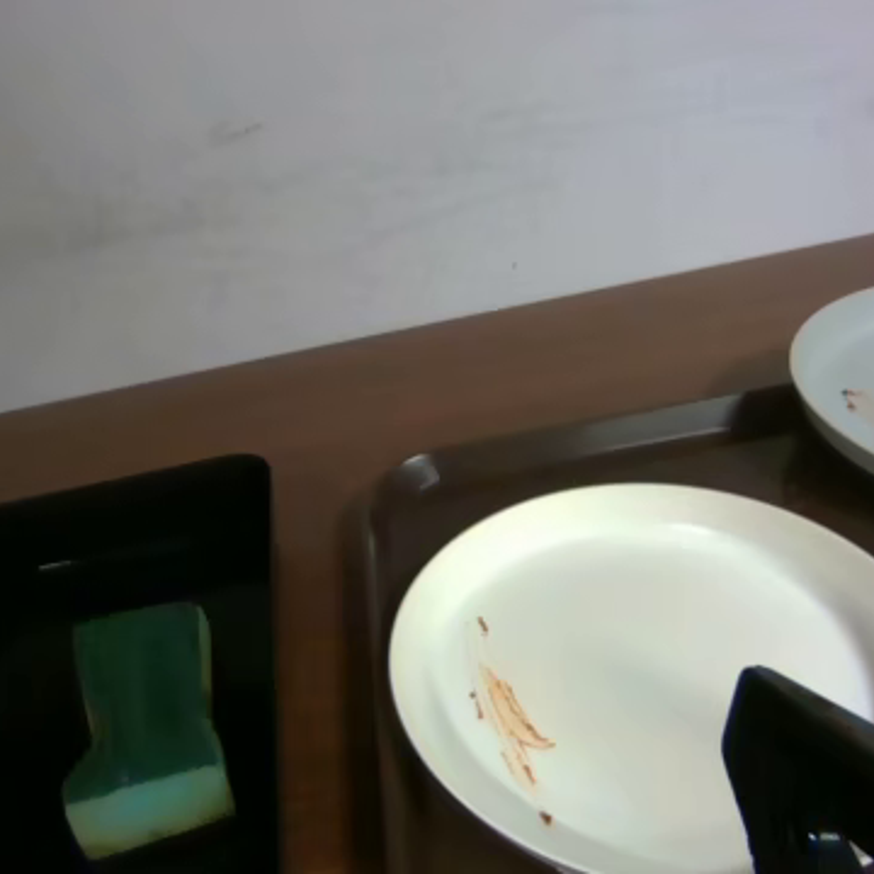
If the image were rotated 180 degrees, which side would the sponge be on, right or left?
right
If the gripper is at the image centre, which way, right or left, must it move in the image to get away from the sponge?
right
